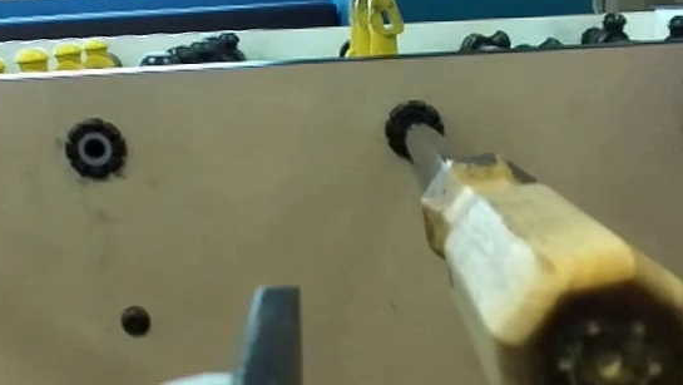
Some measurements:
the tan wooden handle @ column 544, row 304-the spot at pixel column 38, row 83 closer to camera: The tan wooden handle @ column 544, row 304.
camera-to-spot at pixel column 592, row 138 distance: 424 mm.
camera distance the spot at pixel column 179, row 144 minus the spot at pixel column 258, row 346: 286 mm.
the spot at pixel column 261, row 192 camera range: 424 mm.
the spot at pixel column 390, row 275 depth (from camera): 433 mm.
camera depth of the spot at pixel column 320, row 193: 425 mm.
